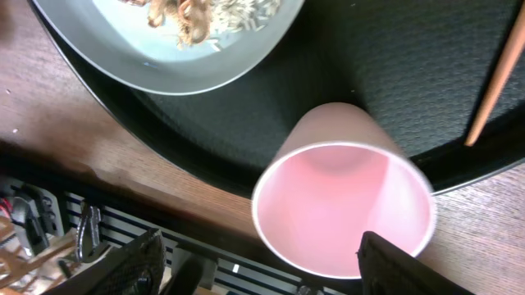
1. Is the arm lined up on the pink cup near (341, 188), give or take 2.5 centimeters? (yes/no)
No.
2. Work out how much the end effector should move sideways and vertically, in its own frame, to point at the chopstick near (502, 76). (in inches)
Right by 5.2 inches, up by 1.8 inches.
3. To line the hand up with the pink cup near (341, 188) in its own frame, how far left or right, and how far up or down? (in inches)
Right by 2.1 inches, down by 1.1 inches.
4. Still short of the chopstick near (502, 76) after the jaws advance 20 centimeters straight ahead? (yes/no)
No.
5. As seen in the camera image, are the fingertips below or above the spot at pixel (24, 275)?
Above.
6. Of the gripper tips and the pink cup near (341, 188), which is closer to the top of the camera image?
The pink cup near (341, 188).
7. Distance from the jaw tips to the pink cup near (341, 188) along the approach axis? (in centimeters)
7.8 centimeters.
